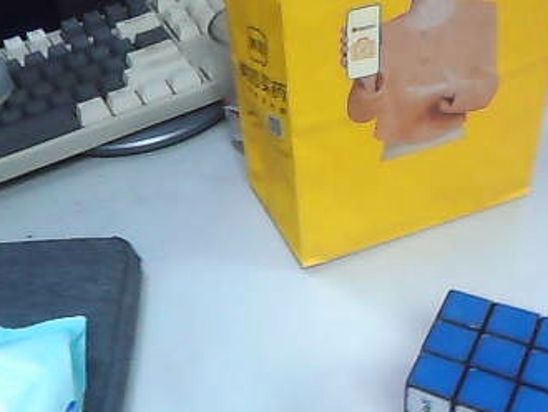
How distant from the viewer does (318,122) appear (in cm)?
38.6

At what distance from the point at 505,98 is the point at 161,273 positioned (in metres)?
0.218

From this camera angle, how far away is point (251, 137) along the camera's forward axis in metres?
0.462

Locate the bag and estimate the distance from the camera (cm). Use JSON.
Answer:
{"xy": [391, 19], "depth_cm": 36.6}

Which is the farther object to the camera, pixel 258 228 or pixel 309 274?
pixel 258 228

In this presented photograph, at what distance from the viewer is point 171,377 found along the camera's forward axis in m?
0.390

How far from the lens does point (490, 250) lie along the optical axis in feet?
1.446

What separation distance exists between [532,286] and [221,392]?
0.574 feet

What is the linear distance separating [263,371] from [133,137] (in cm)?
22.8

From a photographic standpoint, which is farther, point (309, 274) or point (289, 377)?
point (309, 274)

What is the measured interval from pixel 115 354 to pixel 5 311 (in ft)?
0.239

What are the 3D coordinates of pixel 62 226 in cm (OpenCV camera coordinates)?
(-14.1, 1.4, 49.2)

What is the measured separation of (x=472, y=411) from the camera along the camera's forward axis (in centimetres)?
29.7

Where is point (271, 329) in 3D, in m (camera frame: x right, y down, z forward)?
(-0.001, 0.067, 0.410)

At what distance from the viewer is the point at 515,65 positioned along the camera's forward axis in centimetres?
41.1

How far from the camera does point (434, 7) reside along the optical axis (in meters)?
0.371

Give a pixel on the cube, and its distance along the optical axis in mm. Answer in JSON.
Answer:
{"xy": [494, 401], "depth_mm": 298}

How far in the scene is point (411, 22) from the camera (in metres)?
0.370

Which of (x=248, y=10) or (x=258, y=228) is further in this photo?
(x=258, y=228)
